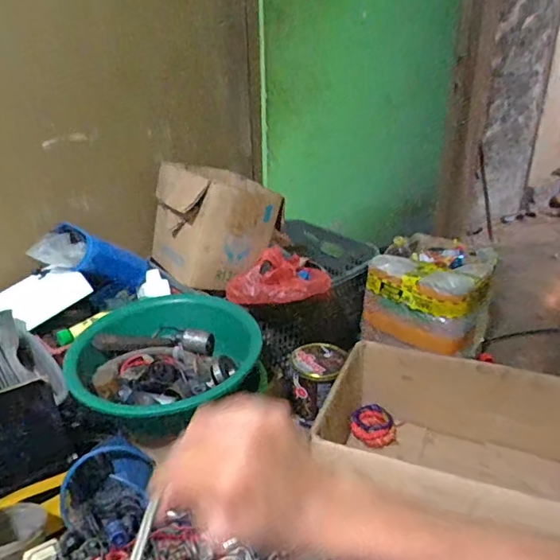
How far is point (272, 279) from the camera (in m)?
1.083
